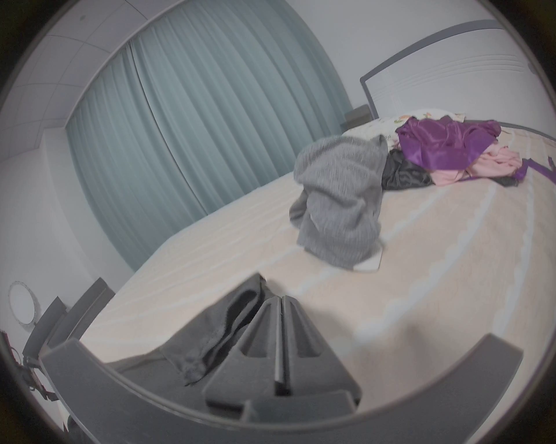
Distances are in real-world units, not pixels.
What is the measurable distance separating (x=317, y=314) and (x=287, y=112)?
4.661 feet

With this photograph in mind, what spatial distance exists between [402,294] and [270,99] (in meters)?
1.462

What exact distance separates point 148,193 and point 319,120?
1.835m

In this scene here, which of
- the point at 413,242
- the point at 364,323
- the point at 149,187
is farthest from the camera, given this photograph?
the point at 149,187

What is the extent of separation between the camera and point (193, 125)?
3.488 ft

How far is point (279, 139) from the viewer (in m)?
1.193

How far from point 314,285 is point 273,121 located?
1.344m

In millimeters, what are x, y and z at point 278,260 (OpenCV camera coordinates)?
(1, 56, 219)

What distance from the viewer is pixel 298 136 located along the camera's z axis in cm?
119.4

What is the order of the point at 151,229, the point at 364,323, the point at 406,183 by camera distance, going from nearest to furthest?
the point at 364,323 → the point at 406,183 → the point at 151,229

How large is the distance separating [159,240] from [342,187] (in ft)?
6.441

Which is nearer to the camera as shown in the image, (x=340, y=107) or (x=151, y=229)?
(x=340, y=107)

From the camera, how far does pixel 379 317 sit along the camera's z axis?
0.092 m

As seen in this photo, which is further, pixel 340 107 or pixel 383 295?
pixel 340 107

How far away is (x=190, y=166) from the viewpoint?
1.201 m

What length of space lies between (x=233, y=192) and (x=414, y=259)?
53.88 inches

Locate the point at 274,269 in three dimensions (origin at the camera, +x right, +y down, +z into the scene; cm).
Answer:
(-0.4, 6.5, 20.4)

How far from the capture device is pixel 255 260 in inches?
9.63

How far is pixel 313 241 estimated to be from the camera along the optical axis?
173 millimetres

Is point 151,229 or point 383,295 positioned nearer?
point 383,295

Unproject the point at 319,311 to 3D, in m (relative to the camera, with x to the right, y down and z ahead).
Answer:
(0.038, 0.081, 0.123)

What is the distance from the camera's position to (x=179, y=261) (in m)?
0.436

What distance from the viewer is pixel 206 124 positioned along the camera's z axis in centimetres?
107.8
